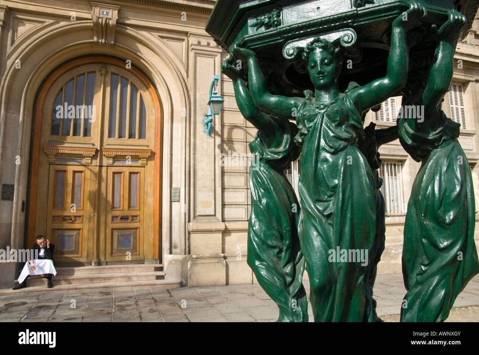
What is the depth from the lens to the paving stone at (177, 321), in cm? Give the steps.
Opposite edges: (165, 321), (189, 321)
True size across the line of sight ≈ 35.1 cm
Size in the image = 189 - 165 = 24 px
Focal length ≈ 360 px
Distance from the camera = focal length × true size / size in the image = 360 × 35.1 / 24 = 526.5 cm
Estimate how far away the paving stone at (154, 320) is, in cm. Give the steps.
Opposite edges: (142, 319), (164, 319)
True size across the line of sight ≈ 32.9 cm
Size in the image = 164 - 142 = 22 px
Distance from the camera = focal length × true size / size in the image = 360 × 32.9 / 22 = 538.4 cm
